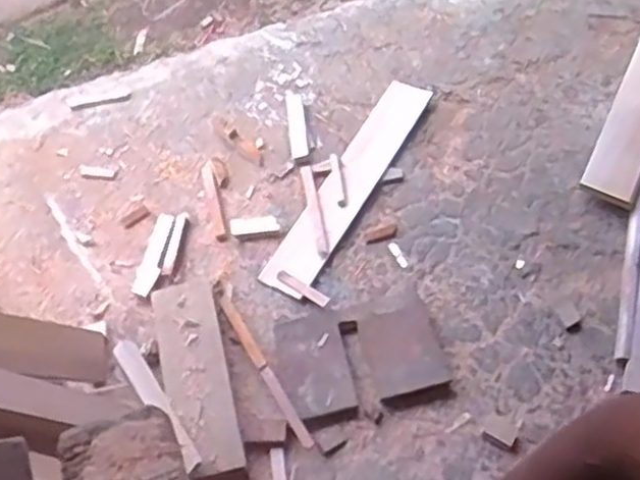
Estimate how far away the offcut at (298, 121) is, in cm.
180.5
